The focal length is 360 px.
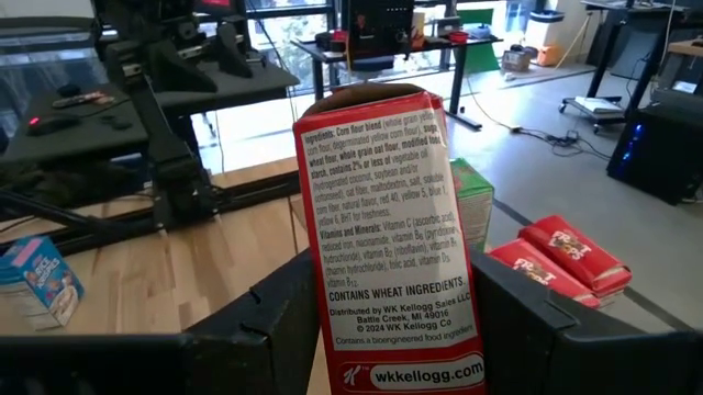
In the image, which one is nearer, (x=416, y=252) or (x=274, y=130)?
(x=416, y=252)

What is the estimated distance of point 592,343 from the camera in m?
0.050

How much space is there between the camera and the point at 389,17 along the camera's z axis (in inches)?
87.56

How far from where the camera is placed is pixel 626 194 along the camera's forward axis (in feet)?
7.631

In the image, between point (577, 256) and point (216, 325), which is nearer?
point (216, 325)

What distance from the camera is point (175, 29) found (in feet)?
1.395

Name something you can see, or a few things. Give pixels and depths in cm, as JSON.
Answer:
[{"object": "box", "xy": [401, 362], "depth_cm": 8.3}]

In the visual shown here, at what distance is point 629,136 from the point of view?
2351 millimetres

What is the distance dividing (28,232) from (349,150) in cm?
91.0

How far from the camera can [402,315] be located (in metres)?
0.083

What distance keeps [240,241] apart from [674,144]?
263.7 cm

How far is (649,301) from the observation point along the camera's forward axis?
1.616m

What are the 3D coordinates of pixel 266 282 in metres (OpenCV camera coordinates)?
(-0.021, 0.019, 0.079)

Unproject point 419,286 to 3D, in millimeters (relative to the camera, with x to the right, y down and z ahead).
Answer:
(14, 20, 82)

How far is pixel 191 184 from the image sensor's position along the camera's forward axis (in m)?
0.718

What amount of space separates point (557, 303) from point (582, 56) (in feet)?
18.766

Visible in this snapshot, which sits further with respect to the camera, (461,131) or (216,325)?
(461,131)

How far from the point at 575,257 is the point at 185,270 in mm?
608
